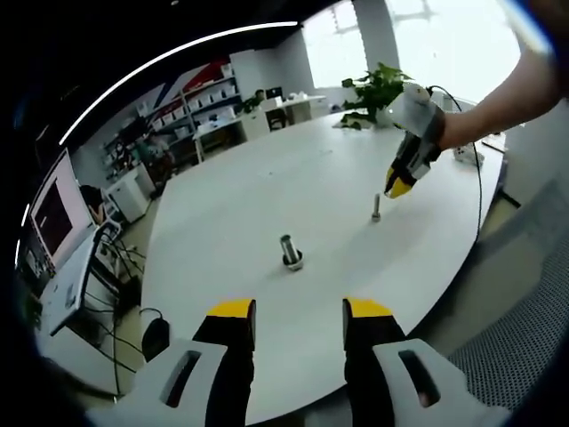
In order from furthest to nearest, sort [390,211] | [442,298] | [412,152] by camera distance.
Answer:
1. [390,211]
2. [412,152]
3. [442,298]

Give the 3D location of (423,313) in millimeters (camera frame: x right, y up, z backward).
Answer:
(180, -136, -196)

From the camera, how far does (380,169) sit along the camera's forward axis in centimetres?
50.6

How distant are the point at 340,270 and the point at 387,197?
0.728ft

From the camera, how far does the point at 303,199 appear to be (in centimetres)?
46.4

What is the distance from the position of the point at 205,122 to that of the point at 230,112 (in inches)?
81.15

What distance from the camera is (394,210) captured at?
1.198 feet

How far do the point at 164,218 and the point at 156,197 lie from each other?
3.355 m

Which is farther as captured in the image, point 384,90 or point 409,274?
point 384,90

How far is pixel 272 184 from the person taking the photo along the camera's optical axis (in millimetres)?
558

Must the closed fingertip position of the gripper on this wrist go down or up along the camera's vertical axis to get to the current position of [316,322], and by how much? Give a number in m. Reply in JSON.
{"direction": "down", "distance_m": 0.096}

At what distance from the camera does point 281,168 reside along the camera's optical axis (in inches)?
25.08

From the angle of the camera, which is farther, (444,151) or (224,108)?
(224,108)

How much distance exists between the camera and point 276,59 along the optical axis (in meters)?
3.878

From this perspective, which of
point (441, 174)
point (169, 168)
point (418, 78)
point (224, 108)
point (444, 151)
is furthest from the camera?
point (224, 108)

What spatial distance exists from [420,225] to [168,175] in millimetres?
4408

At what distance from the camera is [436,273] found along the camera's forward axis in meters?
0.235

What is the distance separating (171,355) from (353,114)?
3.247 ft

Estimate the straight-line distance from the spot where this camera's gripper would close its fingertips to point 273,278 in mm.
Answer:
193

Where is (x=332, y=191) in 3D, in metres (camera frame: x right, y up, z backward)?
(0.091, 0.065, -0.463)

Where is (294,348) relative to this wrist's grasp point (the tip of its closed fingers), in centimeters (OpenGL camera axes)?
(0.0, -12.5, -8.5)

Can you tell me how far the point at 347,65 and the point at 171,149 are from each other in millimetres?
4603

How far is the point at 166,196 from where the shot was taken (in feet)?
2.439

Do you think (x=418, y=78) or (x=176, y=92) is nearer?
(x=418, y=78)

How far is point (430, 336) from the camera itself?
0.553ft

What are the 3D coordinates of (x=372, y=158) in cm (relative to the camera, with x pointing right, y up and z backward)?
(25.0, 19.5, -56.8)

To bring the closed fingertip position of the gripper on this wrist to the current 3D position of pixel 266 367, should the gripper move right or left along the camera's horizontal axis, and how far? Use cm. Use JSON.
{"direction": "left", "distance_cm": 3.8}
